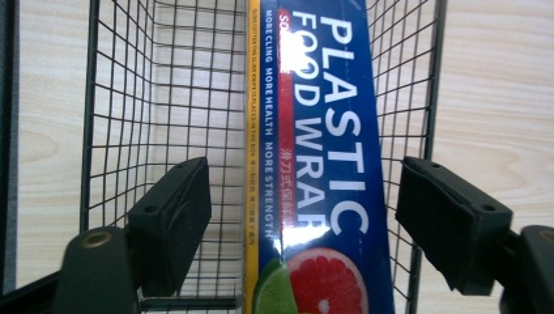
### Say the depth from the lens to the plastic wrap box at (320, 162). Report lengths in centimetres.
It's about 9.6cm away.

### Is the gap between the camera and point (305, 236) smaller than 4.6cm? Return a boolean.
false

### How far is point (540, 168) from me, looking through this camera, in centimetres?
About 23.0cm.

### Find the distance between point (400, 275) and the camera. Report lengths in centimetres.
I'd estimate 21.7cm.

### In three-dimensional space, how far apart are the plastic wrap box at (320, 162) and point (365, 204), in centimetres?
Straight line: 2.1cm.

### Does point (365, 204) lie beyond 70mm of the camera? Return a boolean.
true

